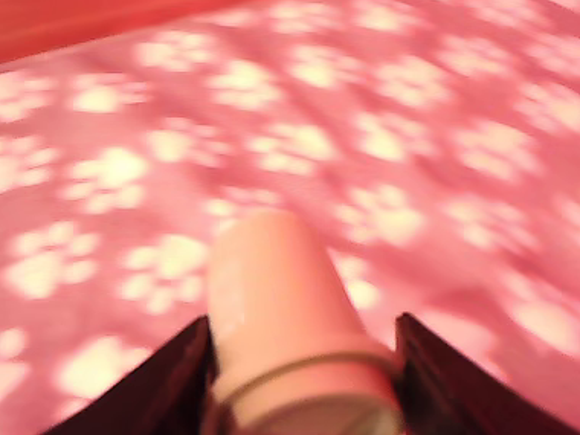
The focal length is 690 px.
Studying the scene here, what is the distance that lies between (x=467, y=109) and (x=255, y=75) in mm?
95

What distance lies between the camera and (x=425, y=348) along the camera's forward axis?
0.112m

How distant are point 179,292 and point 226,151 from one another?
6.9 centimetres

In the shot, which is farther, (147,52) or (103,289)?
(147,52)

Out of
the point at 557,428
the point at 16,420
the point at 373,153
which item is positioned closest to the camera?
the point at 557,428

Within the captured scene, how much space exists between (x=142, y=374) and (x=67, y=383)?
122 millimetres

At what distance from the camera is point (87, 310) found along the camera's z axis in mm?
231

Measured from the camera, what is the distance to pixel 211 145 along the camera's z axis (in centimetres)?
28.1

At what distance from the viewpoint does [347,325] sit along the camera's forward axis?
11.2cm

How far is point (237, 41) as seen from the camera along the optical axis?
32.8cm

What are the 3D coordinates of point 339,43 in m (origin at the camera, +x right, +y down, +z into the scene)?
(0.024, -0.084, 0.329)

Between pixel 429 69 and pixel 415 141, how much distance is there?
50 millimetres

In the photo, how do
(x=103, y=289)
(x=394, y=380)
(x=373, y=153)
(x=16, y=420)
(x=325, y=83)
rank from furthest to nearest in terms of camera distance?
(x=325, y=83) → (x=373, y=153) → (x=103, y=289) → (x=16, y=420) → (x=394, y=380)

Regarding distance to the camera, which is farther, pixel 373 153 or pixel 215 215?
pixel 373 153

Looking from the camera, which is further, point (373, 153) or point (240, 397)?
point (373, 153)

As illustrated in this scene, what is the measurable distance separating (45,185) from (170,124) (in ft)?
0.184

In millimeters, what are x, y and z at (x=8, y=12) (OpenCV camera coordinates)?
(-144, -104, 345)

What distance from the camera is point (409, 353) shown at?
0.112 meters

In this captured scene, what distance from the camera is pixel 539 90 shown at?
0.309 metres

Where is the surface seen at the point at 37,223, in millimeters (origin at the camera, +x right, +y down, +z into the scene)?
(-94, 2, 254)

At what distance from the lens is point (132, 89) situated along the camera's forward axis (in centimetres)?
30.3

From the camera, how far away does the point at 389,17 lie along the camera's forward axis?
342 millimetres
